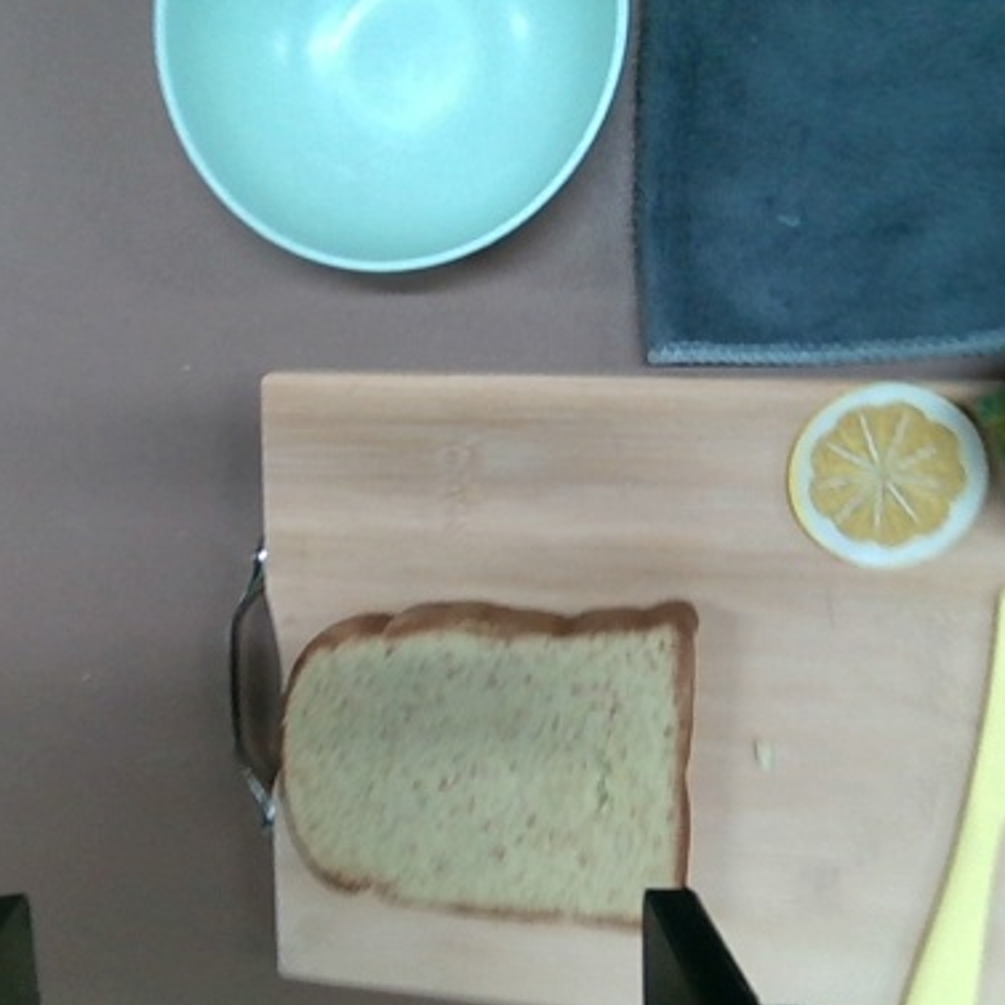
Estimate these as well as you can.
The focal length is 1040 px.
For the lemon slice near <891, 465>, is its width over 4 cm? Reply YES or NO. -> YES
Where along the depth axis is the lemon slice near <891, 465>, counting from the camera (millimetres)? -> 320
